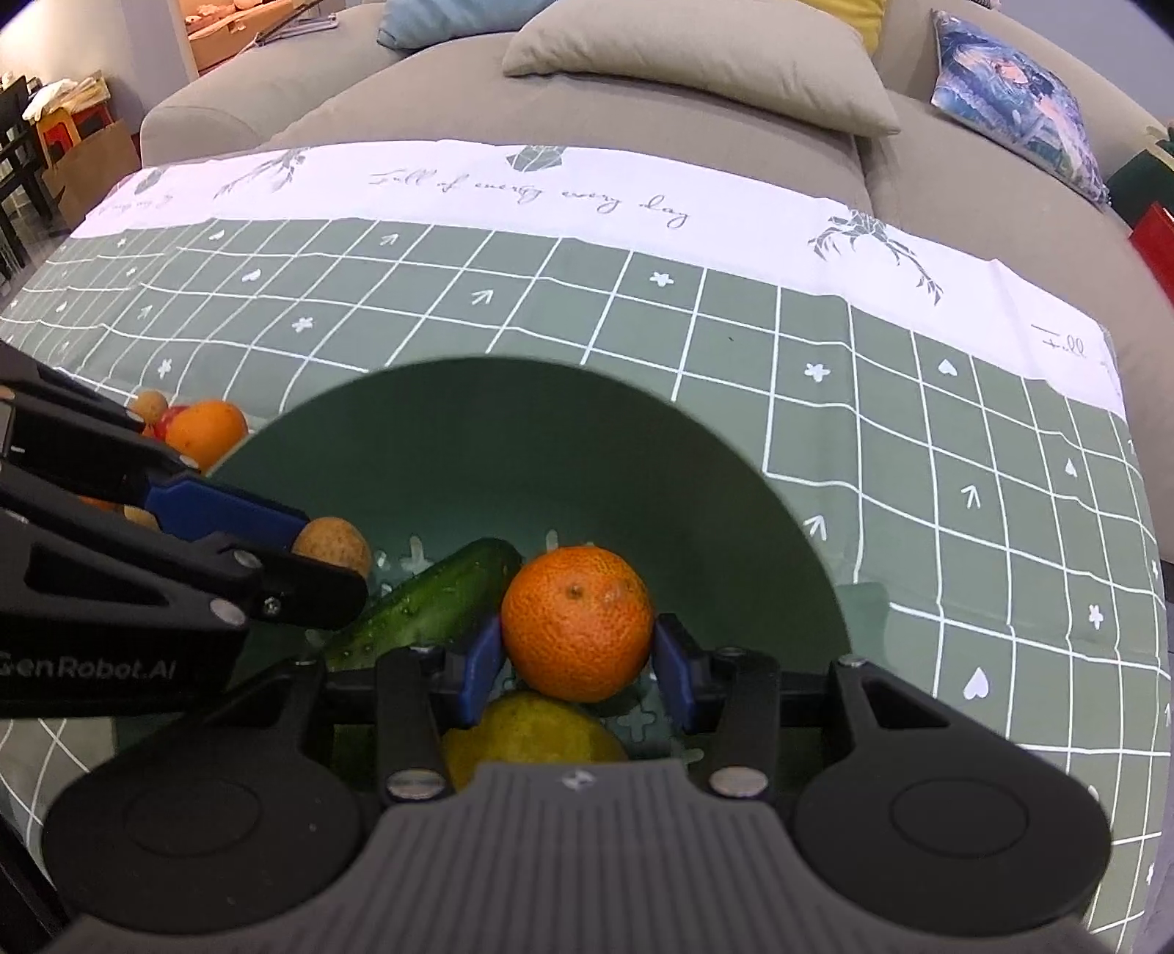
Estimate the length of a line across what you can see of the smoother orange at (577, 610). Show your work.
True span ≈ 4.0 cm
Edge pixels: (577, 547), (577, 701)
Span in the image = 701 - 547 = 154 px
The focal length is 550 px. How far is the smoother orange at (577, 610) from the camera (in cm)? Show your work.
Depth = focal length · true span / span in the image = 550 · 4.0 / 154 = 14.3 cm
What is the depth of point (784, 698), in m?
0.087
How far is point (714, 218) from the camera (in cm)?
34.8
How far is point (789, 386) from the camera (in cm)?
26.2
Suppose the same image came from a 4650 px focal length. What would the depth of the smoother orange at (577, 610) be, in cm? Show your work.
Depth = focal length · true span / span in the image = 4650 · 4.0 / 154 = 120.8 cm
